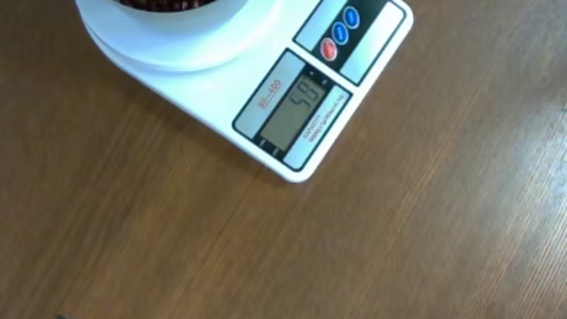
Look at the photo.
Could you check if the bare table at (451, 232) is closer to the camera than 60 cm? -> Yes.
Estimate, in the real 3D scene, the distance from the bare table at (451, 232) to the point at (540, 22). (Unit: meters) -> 0.177 m or so.
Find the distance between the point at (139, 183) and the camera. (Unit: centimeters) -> Close to 32.9 cm.
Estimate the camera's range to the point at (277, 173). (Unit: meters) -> Maybe 0.316 m.
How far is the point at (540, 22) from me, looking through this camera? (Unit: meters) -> Roughly 0.353 m from the viewpoint.
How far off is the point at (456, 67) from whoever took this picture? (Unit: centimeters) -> Roughly 34.5 cm from the viewpoint.
